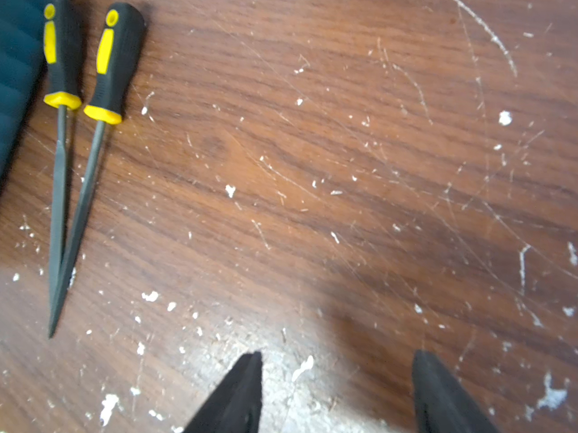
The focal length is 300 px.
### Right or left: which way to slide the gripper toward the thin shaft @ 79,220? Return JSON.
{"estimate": "left"}

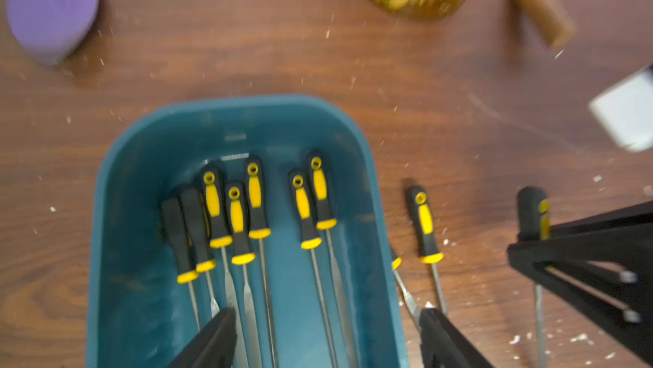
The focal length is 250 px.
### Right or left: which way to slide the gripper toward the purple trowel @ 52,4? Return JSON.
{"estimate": "left"}

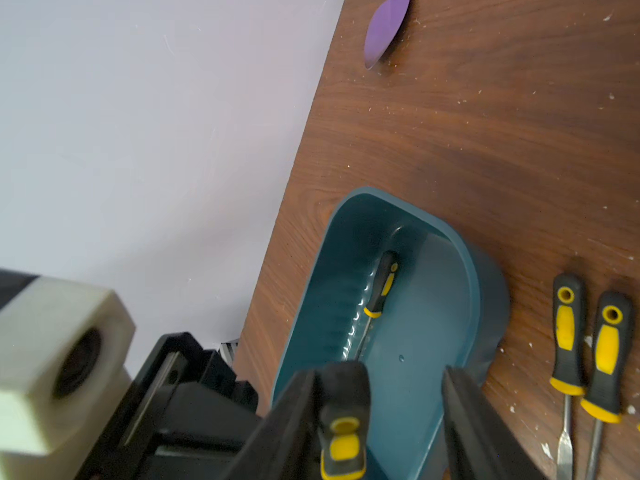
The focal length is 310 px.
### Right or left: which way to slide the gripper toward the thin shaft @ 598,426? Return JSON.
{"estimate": "right"}

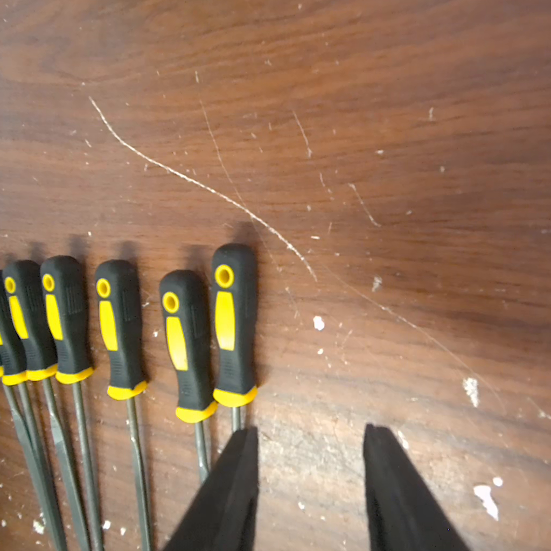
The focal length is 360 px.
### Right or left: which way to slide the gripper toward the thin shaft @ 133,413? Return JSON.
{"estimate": "left"}

